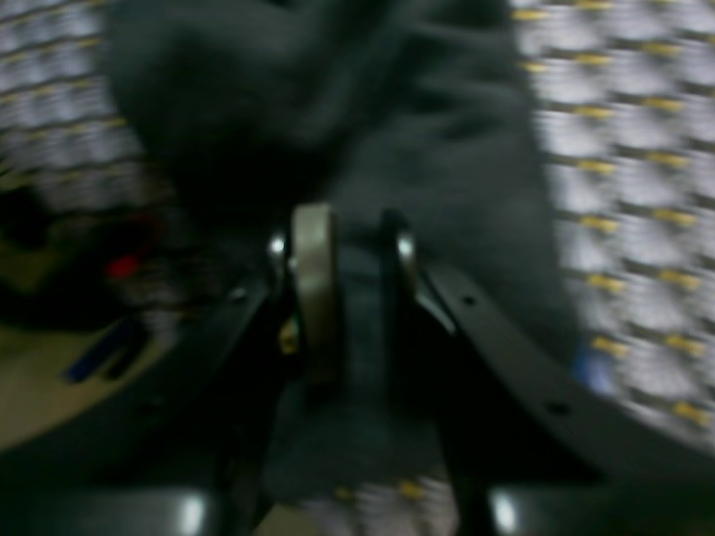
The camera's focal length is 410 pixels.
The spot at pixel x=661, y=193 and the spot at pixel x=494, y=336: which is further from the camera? the spot at pixel x=661, y=193
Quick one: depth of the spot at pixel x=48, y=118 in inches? about 9.4 in
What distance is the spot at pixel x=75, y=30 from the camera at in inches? about 9.7 in
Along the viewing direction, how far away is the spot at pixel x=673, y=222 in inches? about 6.7 in
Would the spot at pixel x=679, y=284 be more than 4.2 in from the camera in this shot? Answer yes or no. yes
